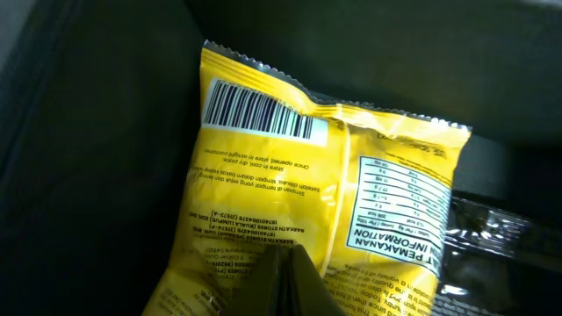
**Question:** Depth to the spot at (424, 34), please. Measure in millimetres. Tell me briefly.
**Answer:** The distance from the camera to the spot at (424, 34) is 73 millimetres.

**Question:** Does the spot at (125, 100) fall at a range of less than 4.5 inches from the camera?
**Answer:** Yep

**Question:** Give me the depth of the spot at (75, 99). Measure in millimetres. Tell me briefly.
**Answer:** The z-distance from the camera to the spot at (75, 99) is 61 millimetres.

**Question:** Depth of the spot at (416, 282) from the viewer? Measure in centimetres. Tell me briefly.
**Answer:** The spot at (416, 282) sits 8.2 centimetres from the camera.

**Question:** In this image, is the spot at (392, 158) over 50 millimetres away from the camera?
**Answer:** Yep

